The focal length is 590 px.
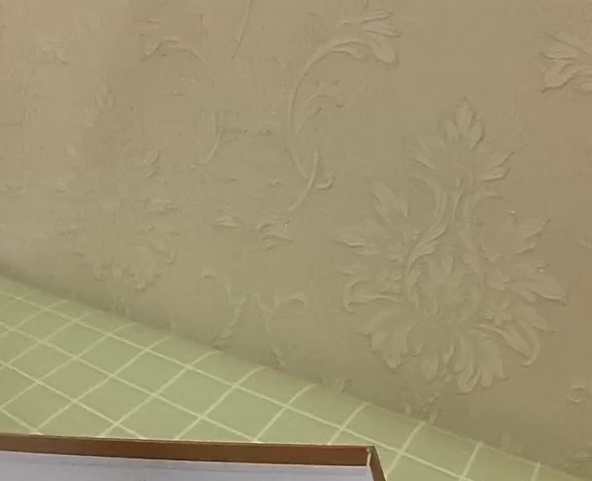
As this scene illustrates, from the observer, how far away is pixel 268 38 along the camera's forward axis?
360 millimetres

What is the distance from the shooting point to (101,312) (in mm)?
457

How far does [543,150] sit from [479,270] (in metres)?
0.08

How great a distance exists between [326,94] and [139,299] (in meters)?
0.23

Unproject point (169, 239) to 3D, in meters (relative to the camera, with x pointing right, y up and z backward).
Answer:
(-0.093, 0.002, -0.442)

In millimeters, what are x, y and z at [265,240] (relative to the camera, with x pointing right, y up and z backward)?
(-20, 0, -400)

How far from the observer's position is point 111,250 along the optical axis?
0.48m

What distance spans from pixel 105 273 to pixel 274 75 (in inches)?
9.05

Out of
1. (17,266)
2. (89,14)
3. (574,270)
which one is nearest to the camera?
(574,270)

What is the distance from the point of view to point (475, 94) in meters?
0.31

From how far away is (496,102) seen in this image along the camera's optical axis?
0.30 metres

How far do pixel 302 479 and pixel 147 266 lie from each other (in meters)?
0.25

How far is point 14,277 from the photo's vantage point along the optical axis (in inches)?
22.05

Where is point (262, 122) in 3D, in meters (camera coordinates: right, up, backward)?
(-0.019, 0.075, -0.377)

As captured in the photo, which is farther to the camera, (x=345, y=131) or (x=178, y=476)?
(x=345, y=131)

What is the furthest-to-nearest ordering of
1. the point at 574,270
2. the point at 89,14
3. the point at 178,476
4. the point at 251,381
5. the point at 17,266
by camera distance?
the point at 17,266, the point at 89,14, the point at 251,381, the point at 574,270, the point at 178,476

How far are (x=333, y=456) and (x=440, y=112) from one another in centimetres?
18.9

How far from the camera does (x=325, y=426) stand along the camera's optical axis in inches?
13.18

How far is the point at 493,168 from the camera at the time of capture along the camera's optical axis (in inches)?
12.40

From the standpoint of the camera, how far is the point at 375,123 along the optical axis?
1.122ft

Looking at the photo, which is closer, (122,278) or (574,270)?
(574,270)

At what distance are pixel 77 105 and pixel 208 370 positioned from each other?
9.33 inches

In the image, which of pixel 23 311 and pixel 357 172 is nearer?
pixel 357 172
